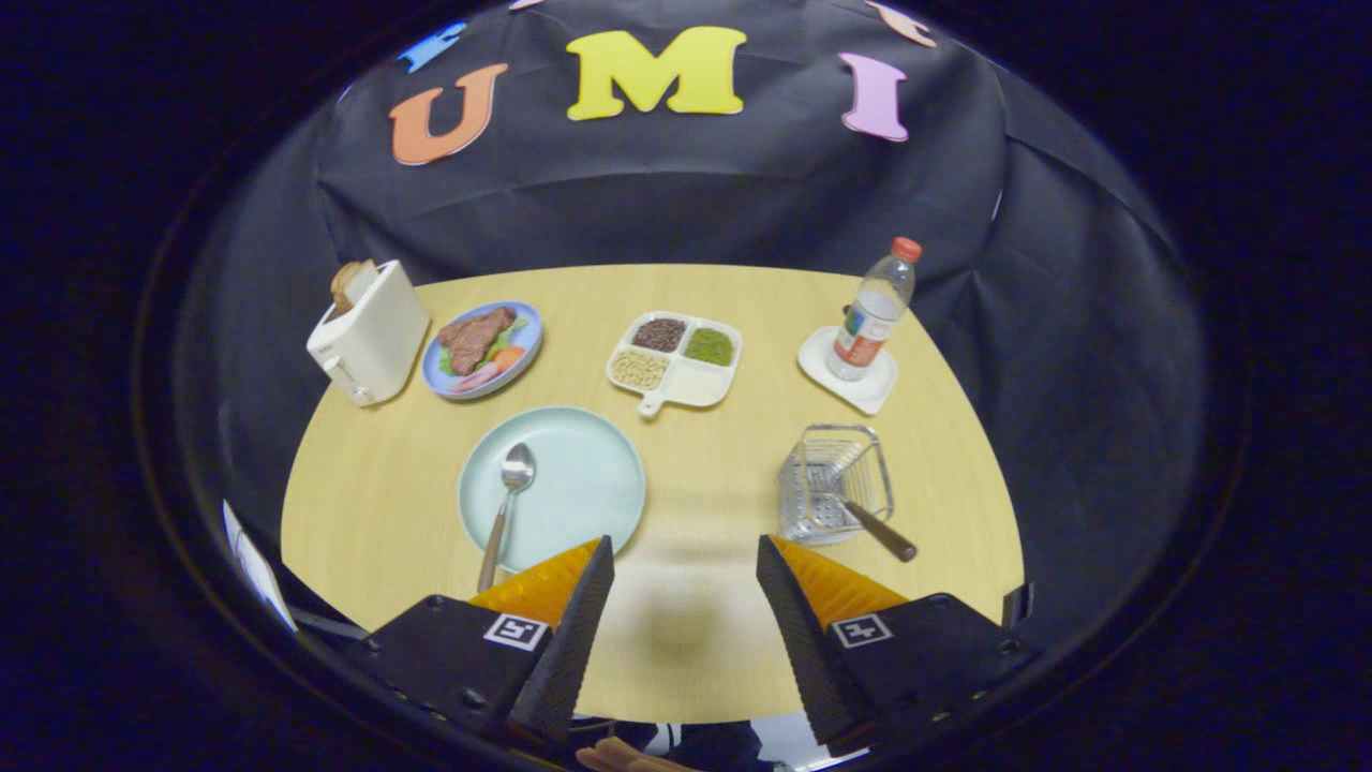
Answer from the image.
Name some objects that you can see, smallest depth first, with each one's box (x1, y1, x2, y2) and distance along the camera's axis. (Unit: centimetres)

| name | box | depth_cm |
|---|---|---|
| plastic bottle | [826, 237, 922, 381] | 32.5 |
| metal spoon | [478, 443, 535, 592] | 33.0 |
| light blue plate | [458, 406, 645, 573] | 33.6 |
| metal wire basket | [780, 424, 893, 545] | 34.2 |
| white divided dish | [797, 326, 898, 415] | 42.6 |
| white divided dish | [606, 311, 743, 418] | 42.7 |
| cooked steak | [438, 307, 517, 376] | 42.9 |
| blue plate | [421, 301, 542, 400] | 46.5 |

